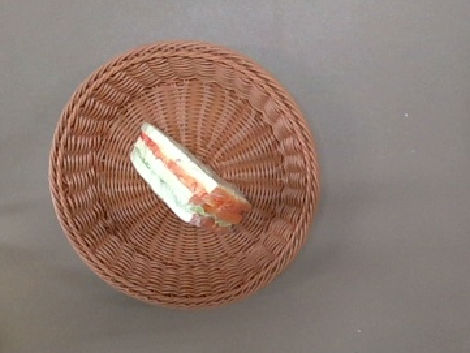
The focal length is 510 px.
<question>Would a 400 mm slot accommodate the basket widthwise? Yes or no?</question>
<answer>Yes.</answer>
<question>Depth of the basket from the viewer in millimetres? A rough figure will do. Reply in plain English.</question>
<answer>The basket has a depth from the camera of 565 mm.</answer>
